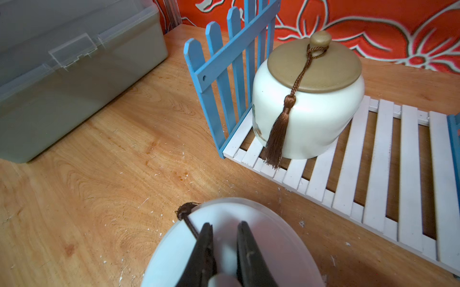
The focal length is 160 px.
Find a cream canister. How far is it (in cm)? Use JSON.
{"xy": [308, 112], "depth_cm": 16.5}
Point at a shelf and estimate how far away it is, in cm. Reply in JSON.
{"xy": [373, 161], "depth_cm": 22.0}
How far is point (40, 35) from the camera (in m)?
0.276
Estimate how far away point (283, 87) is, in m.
0.172
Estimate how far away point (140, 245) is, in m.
0.215
